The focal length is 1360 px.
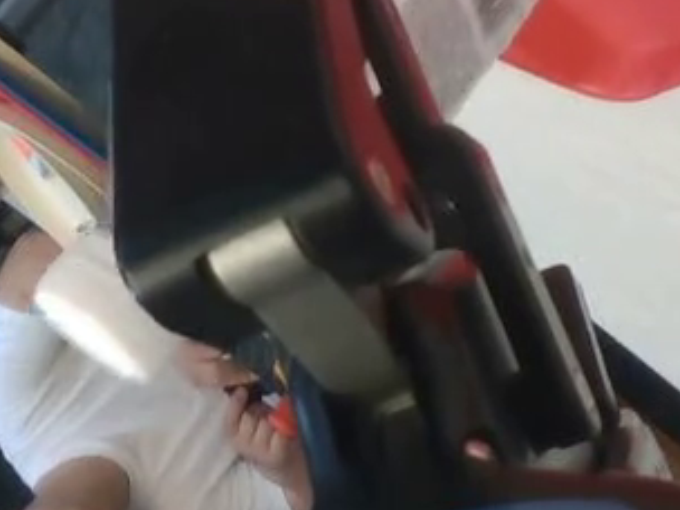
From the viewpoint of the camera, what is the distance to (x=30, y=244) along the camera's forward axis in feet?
6.147

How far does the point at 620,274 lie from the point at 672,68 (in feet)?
0.712

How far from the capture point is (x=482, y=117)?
0.638m

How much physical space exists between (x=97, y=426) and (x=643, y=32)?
5.332 feet

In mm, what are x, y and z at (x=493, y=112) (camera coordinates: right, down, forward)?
(69, -64, 625)

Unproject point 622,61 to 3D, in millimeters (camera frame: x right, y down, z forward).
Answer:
(103, -71, 509)

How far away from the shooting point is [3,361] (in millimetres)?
1968

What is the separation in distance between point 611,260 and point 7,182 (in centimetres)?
93.2

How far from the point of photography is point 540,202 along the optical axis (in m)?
0.676

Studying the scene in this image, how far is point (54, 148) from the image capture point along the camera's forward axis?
1.283 meters

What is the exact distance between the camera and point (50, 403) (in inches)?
79.13

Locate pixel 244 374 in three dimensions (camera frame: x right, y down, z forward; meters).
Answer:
(-0.122, 0.154, 1.739)

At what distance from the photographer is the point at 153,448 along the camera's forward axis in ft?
6.622

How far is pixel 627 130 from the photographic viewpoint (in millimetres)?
568

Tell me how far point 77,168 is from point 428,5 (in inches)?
40.90

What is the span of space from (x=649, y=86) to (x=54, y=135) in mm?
874

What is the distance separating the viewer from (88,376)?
6.604 feet
